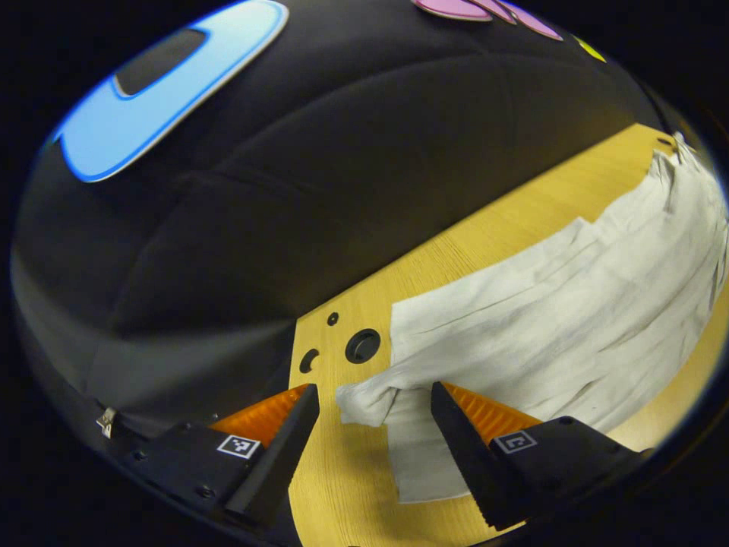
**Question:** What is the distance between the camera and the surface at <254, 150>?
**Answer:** The surface at <254, 150> sits about 7.4 inches away.

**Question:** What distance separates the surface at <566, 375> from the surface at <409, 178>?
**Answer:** Approximately 11.0 inches.

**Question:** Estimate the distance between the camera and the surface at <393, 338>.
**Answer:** Around 10.8 inches.

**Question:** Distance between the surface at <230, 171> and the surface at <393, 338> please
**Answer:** ~10.8 inches

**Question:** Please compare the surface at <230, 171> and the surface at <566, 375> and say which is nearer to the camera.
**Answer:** Closer: the surface at <566, 375>

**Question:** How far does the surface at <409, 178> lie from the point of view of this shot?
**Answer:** 10.3 inches or so.

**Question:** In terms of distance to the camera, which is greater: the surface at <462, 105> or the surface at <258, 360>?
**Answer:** The more distant is the surface at <258, 360>.

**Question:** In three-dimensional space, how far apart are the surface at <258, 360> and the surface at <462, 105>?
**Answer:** Around 22.6 inches.

